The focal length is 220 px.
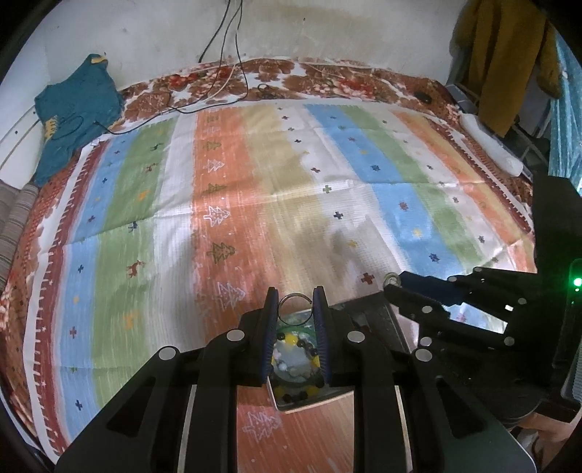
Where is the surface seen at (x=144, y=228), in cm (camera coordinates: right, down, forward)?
(-24.0, -1.8, 30.0)

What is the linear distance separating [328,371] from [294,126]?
1.793 ft

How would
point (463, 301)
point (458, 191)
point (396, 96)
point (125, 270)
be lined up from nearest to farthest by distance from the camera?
point (463, 301) < point (125, 270) < point (458, 191) < point (396, 96)

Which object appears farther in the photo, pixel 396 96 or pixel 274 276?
pixel 396 96

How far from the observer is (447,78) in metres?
0.840

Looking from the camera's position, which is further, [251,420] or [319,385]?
[319,385]

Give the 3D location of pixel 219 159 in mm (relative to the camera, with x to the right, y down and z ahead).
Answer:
(-151, -160, 410)

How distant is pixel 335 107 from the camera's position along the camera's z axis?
0.613 meters

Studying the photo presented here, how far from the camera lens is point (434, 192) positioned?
43.1cm

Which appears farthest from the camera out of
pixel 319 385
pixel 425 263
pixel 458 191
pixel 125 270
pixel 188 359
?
pixel 458 191

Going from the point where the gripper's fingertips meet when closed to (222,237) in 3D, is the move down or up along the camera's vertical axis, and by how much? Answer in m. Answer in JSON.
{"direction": "up", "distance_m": 0.038}

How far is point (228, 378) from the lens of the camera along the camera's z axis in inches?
2.20

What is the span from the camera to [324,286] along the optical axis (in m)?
0.291

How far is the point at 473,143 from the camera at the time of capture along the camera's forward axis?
675 mm

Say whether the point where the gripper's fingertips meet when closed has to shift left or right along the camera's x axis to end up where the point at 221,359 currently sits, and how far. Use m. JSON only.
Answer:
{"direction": "left", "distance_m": 0.024}

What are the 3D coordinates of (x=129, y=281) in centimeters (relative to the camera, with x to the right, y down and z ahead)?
(-23.7, 5.9, 25.3)

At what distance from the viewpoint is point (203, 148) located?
426 millimetres

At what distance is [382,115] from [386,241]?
0.542 metres

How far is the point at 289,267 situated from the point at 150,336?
208mm

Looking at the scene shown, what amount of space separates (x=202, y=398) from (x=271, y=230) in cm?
29.0

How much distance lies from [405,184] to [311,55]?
0.780 metres

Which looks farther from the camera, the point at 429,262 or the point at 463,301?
the point at 429,262

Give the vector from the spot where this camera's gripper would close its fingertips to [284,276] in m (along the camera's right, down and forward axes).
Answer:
(-0.014, 0.014, 0.162)

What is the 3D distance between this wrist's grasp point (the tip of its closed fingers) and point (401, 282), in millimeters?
97

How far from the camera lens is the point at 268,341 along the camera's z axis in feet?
0.264

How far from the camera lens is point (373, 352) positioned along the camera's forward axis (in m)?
0.069

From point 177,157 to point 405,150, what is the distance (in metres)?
0.562
